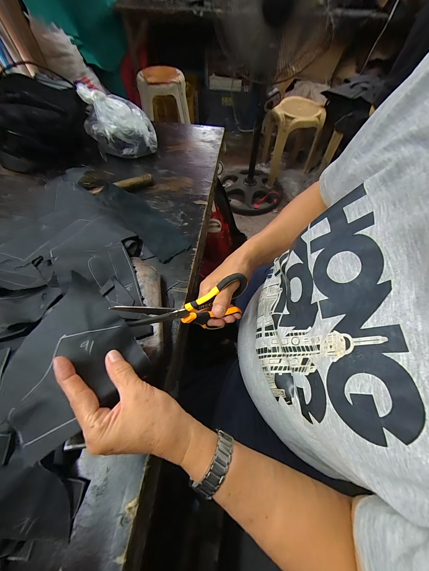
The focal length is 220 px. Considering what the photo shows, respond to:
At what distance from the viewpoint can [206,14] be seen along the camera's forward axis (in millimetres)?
1242

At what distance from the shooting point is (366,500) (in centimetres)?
17.9

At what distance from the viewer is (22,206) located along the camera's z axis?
1.535 ft

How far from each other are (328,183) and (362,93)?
1.30 m

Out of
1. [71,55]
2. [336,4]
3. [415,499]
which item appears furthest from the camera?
[71,55]

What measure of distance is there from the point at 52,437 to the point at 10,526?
10.0 cm

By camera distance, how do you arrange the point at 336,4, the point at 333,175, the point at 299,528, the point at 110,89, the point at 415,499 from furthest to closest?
the point at 110,89 > the point at 336,4 > the point at 333,175 > the point at 299,528 > the point at 415,499

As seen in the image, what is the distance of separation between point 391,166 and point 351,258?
0.08 m

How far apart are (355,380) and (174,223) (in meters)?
0.40

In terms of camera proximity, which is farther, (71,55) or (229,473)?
(71,55)

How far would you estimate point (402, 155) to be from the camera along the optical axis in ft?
0.55

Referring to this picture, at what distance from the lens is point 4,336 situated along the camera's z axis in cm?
29.2

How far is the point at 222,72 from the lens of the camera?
156.7 cm

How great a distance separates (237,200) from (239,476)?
155.6cm

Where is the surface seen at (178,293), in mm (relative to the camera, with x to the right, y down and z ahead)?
(-61, 13, 368)

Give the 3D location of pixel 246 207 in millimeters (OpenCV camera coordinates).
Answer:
(224, -540, 1500)

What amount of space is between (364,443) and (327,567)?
0.13m

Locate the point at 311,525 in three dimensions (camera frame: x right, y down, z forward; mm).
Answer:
(85, 212, 190)

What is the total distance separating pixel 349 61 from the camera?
1276mm

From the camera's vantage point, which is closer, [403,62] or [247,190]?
[403,62]

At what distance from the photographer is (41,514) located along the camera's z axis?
0.713ft

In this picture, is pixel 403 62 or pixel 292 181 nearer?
pixel 403 62

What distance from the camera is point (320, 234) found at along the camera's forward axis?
22.0cm
